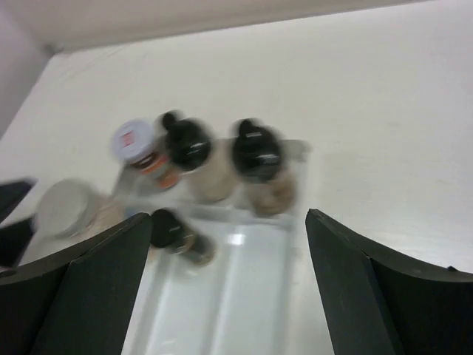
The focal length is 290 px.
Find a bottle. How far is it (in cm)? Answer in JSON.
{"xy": [259, 158], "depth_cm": 27.8}
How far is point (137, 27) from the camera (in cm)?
65.5
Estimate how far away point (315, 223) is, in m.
0.131
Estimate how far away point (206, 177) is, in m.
0.348
